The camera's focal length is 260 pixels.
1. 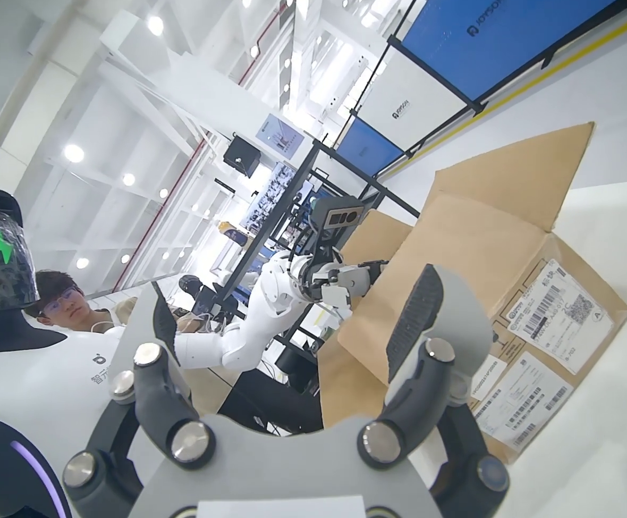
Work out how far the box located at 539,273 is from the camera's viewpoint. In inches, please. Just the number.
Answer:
10.5
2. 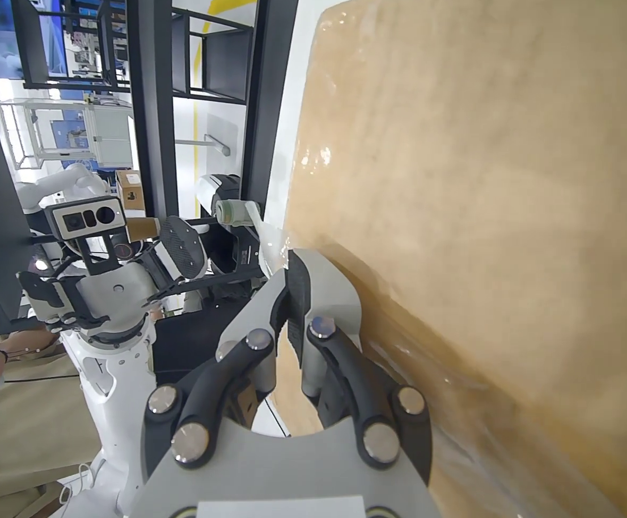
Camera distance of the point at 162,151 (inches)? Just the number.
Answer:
16.9
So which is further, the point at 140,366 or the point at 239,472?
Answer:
point at 140,366
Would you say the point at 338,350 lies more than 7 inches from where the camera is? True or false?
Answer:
False.
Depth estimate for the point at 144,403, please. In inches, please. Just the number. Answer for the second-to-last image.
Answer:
2.5
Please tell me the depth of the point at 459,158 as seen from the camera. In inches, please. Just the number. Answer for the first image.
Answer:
94.3
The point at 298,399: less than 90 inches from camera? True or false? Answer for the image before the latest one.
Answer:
True.
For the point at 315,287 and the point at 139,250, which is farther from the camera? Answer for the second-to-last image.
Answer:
point at 139,250
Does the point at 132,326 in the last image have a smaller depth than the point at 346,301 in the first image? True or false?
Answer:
True.
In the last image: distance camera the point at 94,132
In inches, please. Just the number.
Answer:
84.7
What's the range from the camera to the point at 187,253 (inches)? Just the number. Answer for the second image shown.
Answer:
8.7
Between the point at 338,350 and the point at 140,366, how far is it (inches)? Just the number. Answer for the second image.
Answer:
13.8
